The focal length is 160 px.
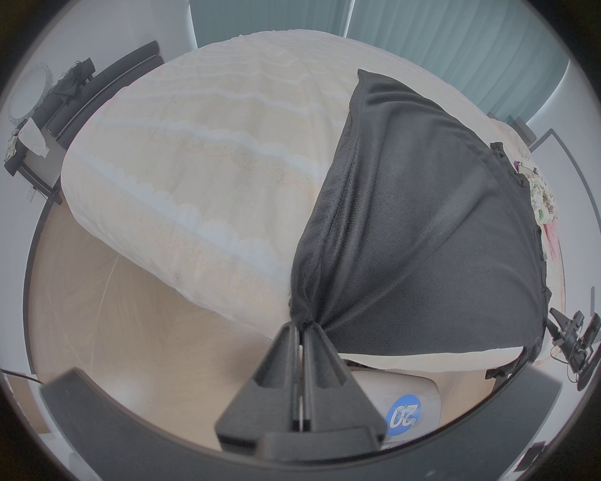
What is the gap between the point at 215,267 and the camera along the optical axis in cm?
9.6

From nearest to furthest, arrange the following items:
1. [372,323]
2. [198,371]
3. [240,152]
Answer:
[372,323] < [240,152] < [198,371]

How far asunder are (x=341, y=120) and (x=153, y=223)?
201 millimetres

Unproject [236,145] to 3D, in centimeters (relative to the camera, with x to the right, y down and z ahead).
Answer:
(-5.3, -7.9, 11.8)

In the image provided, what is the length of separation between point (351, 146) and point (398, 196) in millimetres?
55

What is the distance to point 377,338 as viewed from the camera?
0.315ft

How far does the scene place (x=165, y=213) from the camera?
98 mm

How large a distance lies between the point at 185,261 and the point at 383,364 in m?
0.171

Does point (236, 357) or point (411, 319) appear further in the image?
point (236, 357)

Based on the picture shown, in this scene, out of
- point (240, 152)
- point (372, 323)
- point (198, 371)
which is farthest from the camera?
point (198, 371)

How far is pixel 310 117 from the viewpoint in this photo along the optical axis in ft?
0.468

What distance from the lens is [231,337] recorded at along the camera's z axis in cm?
43.3

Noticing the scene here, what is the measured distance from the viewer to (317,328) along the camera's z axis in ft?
0.258

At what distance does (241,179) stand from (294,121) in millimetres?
88

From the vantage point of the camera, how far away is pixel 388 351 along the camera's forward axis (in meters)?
0.097

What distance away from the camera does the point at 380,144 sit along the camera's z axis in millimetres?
119

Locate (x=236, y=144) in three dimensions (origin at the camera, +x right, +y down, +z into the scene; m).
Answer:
(-0.053, -0.079, 0.118)

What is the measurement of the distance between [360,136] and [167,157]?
172 millimetres

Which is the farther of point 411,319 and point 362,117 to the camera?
point 362,117

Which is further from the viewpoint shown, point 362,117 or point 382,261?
point 362,117

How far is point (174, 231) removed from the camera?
97 millimetres

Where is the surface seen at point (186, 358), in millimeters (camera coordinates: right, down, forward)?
(-369, 383, 389)

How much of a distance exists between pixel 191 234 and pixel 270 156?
0.269 feet
